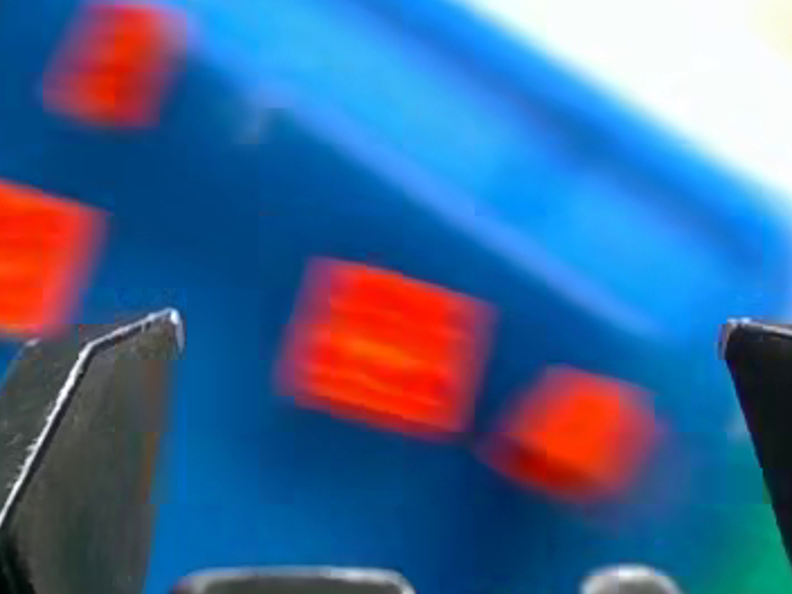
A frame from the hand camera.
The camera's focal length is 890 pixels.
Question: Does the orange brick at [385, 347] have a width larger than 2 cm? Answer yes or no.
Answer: Yes

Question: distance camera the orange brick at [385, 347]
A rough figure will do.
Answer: 8 in

